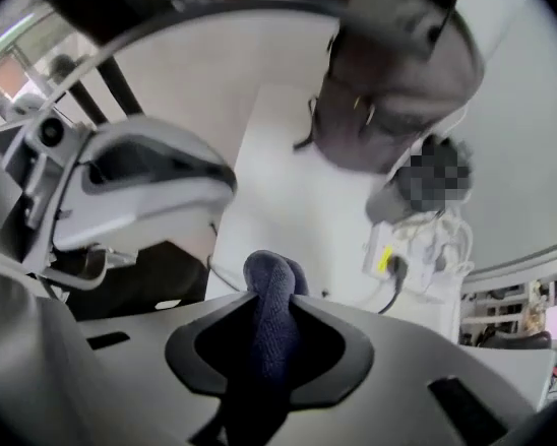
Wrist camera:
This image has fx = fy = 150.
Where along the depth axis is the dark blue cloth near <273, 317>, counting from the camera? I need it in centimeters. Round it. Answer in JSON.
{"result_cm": 9}

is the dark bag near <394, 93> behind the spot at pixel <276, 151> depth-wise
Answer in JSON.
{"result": false}

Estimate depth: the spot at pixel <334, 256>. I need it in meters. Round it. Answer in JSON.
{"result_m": 0.26}

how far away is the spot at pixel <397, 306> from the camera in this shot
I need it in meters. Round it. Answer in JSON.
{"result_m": 0.24}

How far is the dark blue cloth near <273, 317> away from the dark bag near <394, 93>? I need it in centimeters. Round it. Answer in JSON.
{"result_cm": 32}

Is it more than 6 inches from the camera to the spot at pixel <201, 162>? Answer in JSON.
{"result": false}

